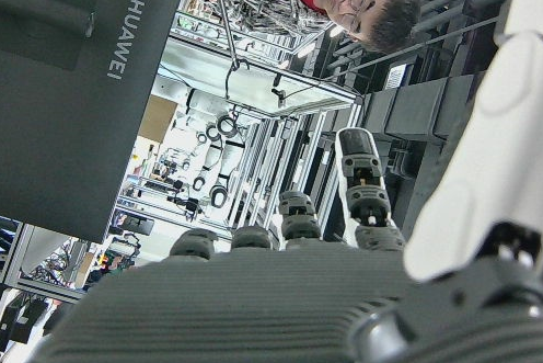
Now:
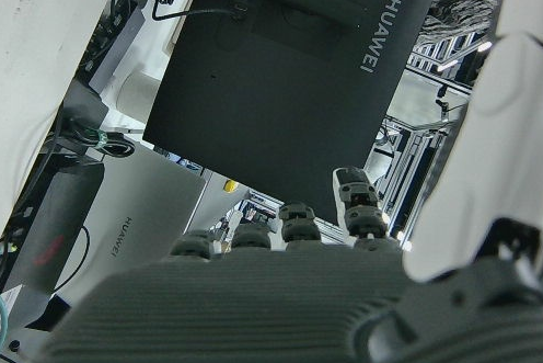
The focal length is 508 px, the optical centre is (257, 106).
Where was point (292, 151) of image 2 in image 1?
[43, 171]
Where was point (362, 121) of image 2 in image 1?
[117, 130]
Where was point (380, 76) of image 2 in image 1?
[130, 82]
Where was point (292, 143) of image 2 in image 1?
[42, 162]
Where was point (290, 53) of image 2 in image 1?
[29, 64]
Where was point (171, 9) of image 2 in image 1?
out of view
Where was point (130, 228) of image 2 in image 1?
out of view
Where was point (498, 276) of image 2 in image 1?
on the gripper
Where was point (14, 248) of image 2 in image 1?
out of view
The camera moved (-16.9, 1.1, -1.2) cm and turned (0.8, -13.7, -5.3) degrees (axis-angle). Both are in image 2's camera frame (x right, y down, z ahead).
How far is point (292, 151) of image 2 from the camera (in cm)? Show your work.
Same point in image 1: (43, 171)
Lens distortion: small
Without the rotation = (43, 171) rotated by (-0.8, 13.7, 5.3) degrees = (170, 160)
Parallax in x = 170 - 292 = -122 px
Pixels from centre = 170 - 257 = -87 px
Depth = (focal length * move right - pixels from centre * move ahead) / parallax = (508 * (-16.9) - (-87) * (-1.2)) / (-122) = (-8585.2 - 104.4) / (-122) = -8689.6 / (-122) = 71.2 cm
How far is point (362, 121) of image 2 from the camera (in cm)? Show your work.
Same point in image 1: (117, 130)
Lens distortion: small
Without the rotation = (117, 130) rotated by (-0.8, 13.7, 5.3) degrees = (240, 129)
Parallax in x = 240 - 362 = -122 px
Pixels from centre = 240 - 257 = -17 px
Depth = (focal length * move right - pixels from centre * move ahead) / parallax = (508 * (-16.9) - (-17) * (-1.2)) / (-122) = (-8585.2 - 20.4) / (-122) = -8605.6 / (-122) = 70.5 cm
